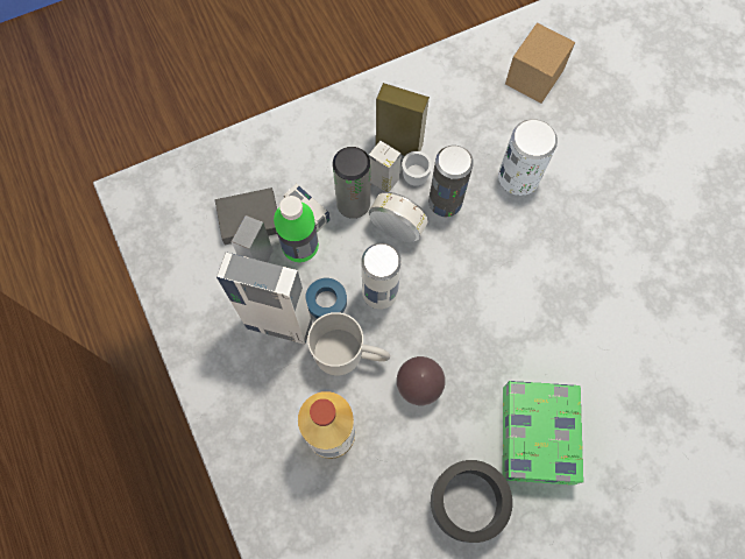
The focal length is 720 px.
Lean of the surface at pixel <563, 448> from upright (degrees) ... 90
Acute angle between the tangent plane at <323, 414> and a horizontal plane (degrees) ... 0
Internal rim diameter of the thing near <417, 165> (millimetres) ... 37
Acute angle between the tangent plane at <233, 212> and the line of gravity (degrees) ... 90
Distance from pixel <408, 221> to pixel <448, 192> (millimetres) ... 73
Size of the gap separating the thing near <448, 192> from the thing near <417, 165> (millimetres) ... 17
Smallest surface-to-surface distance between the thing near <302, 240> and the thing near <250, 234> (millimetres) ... 14
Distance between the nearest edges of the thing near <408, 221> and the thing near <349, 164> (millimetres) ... 11
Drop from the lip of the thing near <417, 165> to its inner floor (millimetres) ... 30
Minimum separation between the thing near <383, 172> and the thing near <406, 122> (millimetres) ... 33
